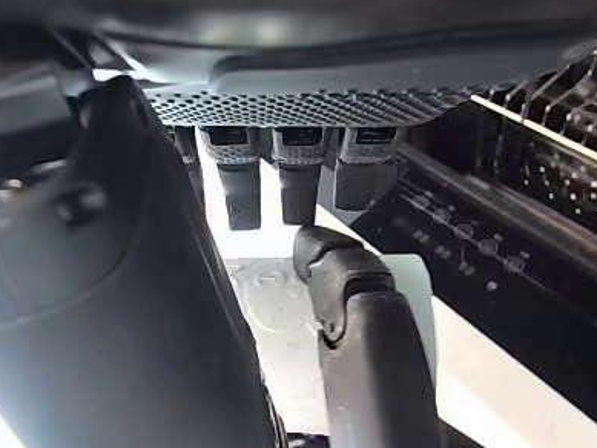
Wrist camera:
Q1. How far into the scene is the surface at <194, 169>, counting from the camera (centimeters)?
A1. 14.9

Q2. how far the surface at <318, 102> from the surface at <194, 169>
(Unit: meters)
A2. 0.076

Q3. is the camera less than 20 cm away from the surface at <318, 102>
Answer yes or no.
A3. Yes

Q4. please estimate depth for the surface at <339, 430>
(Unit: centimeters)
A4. 13.4

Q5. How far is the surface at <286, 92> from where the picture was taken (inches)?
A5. 2.5

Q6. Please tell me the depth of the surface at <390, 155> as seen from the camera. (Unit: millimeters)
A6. 137

